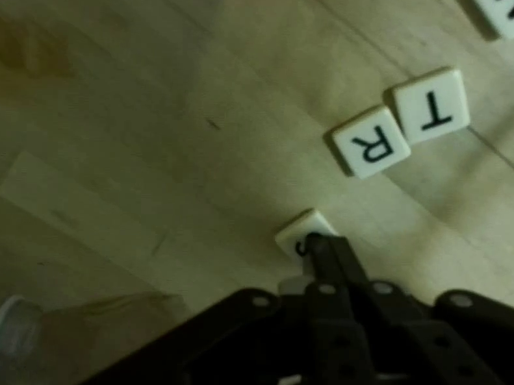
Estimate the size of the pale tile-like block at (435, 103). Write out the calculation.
Physical span: about 1.9 cm
Opposite edges: (399, 114), (465, 96)
Span in pixels = sqrt((465 - 399)^2 + (114 - 96)^2) = 68 px
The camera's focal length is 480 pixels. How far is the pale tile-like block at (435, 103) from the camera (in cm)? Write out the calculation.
Depth = focal length * physical span / span in pixels = 480 * 1.9 / 68 = 13.4 cm
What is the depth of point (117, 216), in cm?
17.8
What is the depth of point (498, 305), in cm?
11.9
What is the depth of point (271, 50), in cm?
14.1
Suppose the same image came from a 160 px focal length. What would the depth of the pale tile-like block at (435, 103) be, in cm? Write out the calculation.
Depth = focal length * physical span / span in pixels = 160 * 1.9 / 68 = 4.5 cm
